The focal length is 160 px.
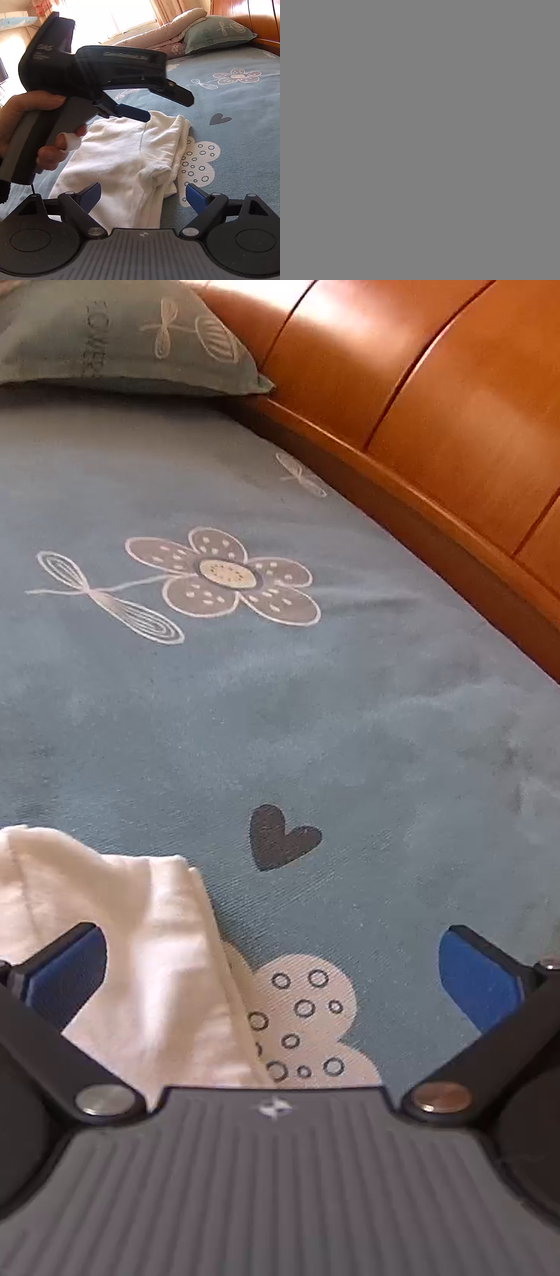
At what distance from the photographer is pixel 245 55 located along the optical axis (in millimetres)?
539

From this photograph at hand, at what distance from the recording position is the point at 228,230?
0.163 ft

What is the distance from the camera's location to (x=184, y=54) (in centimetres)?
85.2

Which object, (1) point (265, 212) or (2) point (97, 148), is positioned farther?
(2) point (97, 148)

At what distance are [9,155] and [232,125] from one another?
30.4 centimetres

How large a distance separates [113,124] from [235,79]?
1.186 feet

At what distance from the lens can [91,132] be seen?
35.6 centimetres

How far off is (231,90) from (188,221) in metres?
0.322

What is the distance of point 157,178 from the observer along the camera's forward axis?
0.176 meters

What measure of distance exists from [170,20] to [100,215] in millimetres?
2532

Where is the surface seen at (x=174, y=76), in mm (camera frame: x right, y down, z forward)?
(128, -239, 560)

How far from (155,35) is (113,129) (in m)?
0.855

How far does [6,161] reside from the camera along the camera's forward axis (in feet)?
0.345

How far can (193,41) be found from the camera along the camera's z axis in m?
0.712

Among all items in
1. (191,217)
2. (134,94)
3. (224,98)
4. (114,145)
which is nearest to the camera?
(191,217)

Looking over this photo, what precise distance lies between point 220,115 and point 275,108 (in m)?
0.118

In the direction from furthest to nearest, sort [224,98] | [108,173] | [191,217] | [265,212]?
[224,98], [108,173], [191,217], [265,212]

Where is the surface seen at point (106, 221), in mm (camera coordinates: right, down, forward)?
(-41, 98, 172)

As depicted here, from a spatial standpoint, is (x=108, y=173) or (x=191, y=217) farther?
(x=108, y=173)

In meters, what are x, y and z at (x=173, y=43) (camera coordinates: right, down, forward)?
(0.204, -0.615, 0.868)

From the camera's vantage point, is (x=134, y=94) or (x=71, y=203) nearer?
(x=71, y=203)

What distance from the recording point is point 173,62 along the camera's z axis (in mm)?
765

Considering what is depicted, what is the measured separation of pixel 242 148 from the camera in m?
0.194
